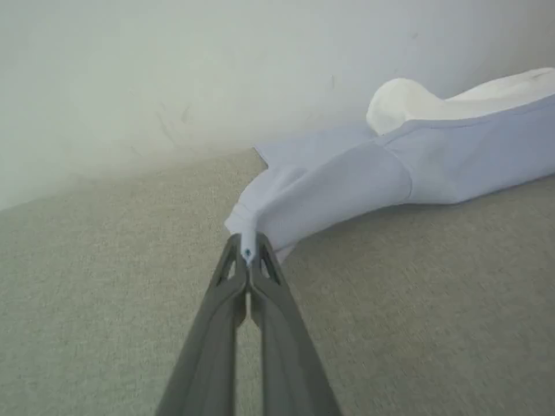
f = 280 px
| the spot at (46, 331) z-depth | 18.8 cm. |
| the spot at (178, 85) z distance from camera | 38.3 cm. |
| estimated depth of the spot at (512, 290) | 18.6 cm. |
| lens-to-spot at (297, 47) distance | 38.9 cm. |
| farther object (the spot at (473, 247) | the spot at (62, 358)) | The spot at (473, 247). |
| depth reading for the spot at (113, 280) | 21.5 cm. |
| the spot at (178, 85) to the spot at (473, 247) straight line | 38.1 cm. |
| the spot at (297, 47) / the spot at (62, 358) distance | 41.9 cm. |
